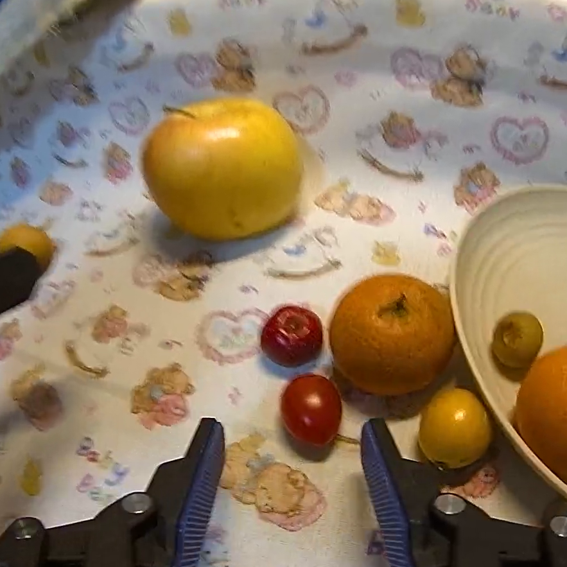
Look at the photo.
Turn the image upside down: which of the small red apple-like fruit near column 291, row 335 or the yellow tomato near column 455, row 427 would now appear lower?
the small red apple-like fruit
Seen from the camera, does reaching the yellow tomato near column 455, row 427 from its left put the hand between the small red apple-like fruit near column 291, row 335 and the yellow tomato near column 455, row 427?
yes
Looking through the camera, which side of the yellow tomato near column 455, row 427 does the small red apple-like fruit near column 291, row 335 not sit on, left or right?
right
